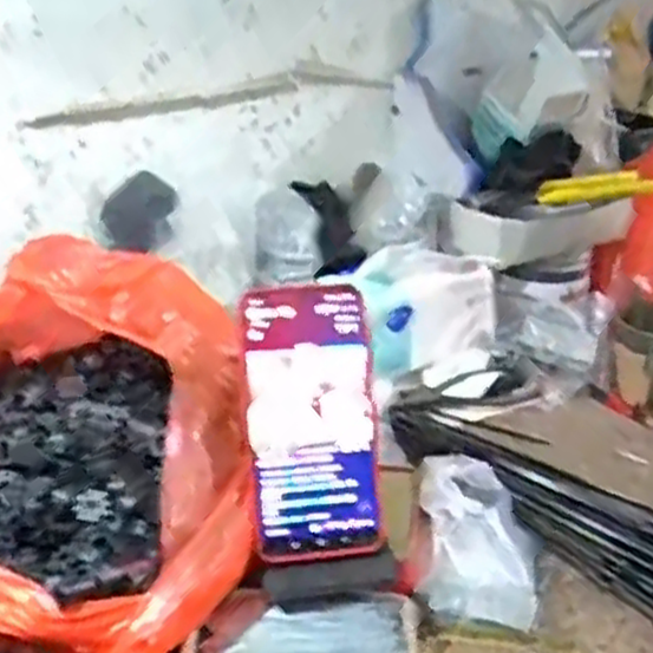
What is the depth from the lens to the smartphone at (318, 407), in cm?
54.7
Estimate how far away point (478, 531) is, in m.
0.57
